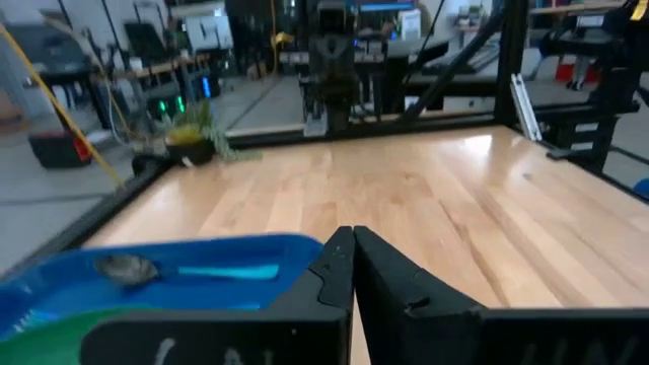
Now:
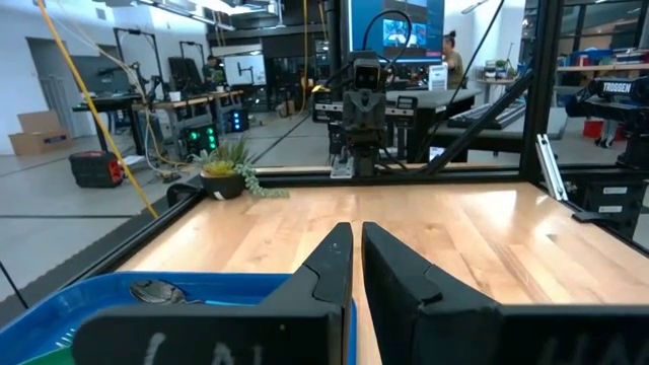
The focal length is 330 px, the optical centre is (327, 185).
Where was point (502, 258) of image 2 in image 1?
[479, 200]
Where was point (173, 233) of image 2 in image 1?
[141, 205]
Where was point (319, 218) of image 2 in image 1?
[294, 177]
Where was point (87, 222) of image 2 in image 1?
[59, 205]
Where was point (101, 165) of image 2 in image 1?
[66, 145]
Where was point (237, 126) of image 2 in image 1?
[208, 93]
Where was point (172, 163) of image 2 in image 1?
[143, 137]
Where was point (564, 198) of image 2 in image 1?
[538, 138]
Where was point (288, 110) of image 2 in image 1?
[259, 72]
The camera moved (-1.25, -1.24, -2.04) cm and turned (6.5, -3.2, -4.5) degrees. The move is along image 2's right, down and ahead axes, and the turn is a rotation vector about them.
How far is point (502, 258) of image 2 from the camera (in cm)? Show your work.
Match in image 1: (479, 200)
Lens distortion: small
Corrected for the turn = (479, 200) rotated by (-6.5, 3.2, 4.5) degrees = (501, 252)
Shift in y = 252 − 258 = -6 px, too small to triangulate
Depth ≈ 44.3 cm
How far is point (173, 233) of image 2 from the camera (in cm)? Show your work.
Match in image 1: (141, 205)
Lens distortion: small
Corrected for the turn = (141, 205) rotated by (-6.5, 3.2, 4.5) degrees = (160, 228)
Shift in x = 160 − 173 = -13 px
Pixels from centre = 160 − 327 = -167 px
Depth = (focal length × move right − pixels from centre × move ahead) / shift = (330 × (-1.25) − (-167) × (-2.04)) / (-13) = (-412.5 − 340.68) / (-13) = -753.18 / (-13) = 57.9 cm
